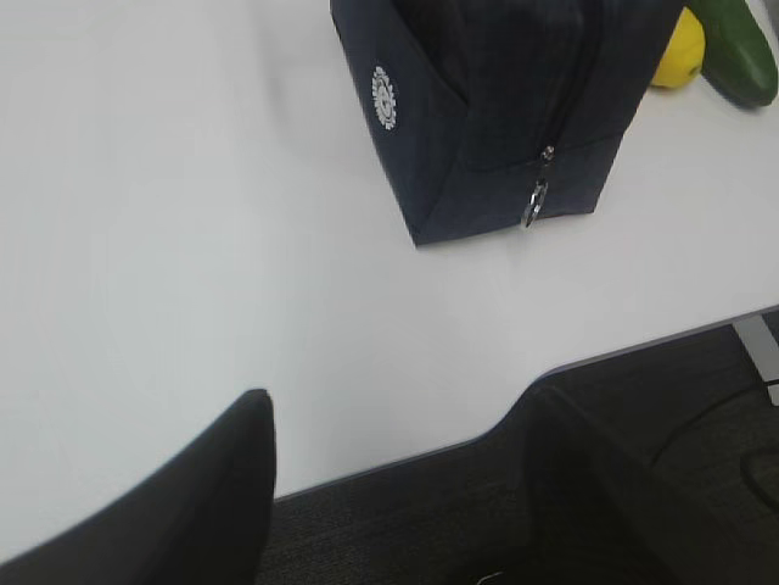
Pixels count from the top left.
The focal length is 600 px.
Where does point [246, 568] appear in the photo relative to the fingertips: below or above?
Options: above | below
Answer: below
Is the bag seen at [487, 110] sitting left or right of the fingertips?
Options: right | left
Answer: right
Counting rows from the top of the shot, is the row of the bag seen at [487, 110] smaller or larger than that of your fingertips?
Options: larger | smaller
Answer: smaller
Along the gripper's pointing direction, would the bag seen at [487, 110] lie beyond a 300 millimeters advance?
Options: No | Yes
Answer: No
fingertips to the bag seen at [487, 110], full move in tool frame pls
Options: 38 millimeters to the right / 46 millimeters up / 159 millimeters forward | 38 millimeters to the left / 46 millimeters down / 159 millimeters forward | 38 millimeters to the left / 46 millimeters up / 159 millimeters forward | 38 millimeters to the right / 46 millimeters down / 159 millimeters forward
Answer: 38 millimeters to the right / 46 millimeters up / 159 millimeters forward
